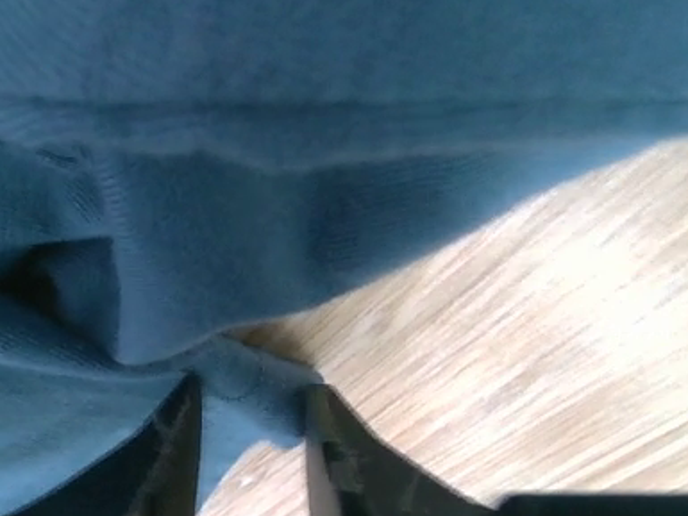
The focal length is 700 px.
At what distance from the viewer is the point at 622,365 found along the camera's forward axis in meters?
0.162

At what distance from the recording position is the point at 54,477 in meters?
0.135

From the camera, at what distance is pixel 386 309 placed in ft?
0.471

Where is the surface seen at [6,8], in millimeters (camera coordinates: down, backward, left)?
(-23, -64, 32)

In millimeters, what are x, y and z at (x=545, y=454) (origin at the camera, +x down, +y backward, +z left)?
(51, -186, -52)

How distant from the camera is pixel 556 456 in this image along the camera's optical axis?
18.7 cm

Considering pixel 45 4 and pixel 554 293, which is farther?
pixel 554 293

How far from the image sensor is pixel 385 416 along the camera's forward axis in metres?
0.169

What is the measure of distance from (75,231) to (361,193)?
0.122 ft

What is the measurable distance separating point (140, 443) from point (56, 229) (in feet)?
0.114

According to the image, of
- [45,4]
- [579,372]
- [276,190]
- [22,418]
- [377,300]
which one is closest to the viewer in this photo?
[45,4]

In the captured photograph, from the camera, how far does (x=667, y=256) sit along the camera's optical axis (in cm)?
14.0

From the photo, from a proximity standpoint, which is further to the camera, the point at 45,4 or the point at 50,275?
the point at 50,275

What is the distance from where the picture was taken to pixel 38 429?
0.402ft

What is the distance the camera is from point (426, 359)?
15.5 centimetres

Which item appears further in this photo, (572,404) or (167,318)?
(572,404)

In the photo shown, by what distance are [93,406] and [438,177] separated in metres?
0.076

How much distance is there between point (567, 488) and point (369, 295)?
100 mm

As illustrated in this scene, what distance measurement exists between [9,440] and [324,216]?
0.259 ft

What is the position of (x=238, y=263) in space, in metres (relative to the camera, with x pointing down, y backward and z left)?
(0.001, -0.087, 0.013)

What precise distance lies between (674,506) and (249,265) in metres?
0.060

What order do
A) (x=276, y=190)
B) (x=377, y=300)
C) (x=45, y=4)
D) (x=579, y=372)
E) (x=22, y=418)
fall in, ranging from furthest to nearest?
(x=579, y=372), (x=377, y=300), (x=22, y=418), (x=276, y=190), (x=45, y=4)

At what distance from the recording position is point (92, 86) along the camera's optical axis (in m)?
0.065
